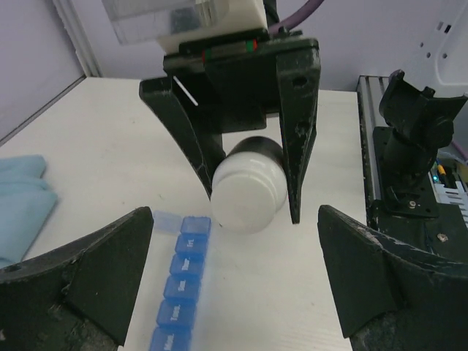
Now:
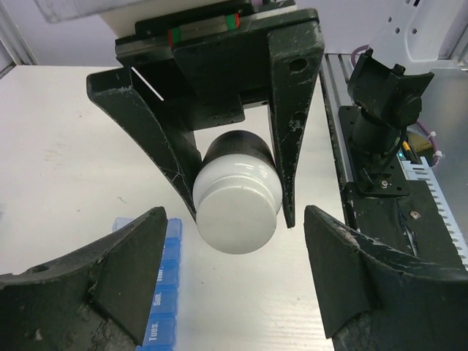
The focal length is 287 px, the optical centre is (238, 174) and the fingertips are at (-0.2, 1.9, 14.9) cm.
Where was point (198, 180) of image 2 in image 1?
[217, 171]
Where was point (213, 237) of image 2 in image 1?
[223, 218]
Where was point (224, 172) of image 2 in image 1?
[236, 165]
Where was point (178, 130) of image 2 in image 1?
[208, 130]
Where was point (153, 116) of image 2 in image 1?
[186, 115]
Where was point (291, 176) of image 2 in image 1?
[296, 176]
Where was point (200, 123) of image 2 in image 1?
[227, 126]
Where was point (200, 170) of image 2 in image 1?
[220, 163]
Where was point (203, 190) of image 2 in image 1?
[219, 178]
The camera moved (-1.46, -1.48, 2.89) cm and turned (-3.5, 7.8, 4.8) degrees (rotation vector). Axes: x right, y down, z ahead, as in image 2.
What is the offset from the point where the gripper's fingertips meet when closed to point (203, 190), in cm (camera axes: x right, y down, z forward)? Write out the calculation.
In image 1: (219, 178)
Lens distortion: small
With the camera's turn undone = (219, 178) rotated by (3.5, -7.8, -4.8) degrees = (179, 164)
Disparity in y = 164 - 190 = -26 px
Pixels from centre = 164 - 174 = -10 px
Depth = (focal length × move down - pixels from centre × move ahead) / disparity = (287 × (-1.48) - (-10) × 2.89) / (-26) = (-424.76 - (-28.9)) / (-26) = -395.86 / (-26) = 15.2 cm
Right of the camera = (x - centre x) × depth / focal length = (203 - 238) × 15.2 / 287 = -1.9 cm
Down from the camera = (y - centre y) × depth / focal length = (190 - 174) × 15.2 / 287 = 0.8 cm
From the fingertips = (right, down, depth) - fingertips = (-1.9, 0.8, 15.2) - (-0.2, 1.9, 14.9) = (-1.7, -1.1, 0.3) cm
Between the fingers? maybe
